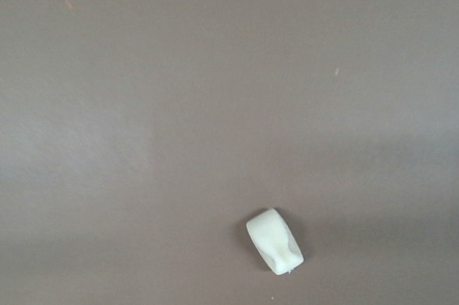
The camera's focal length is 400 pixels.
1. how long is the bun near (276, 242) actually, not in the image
6.6 cm
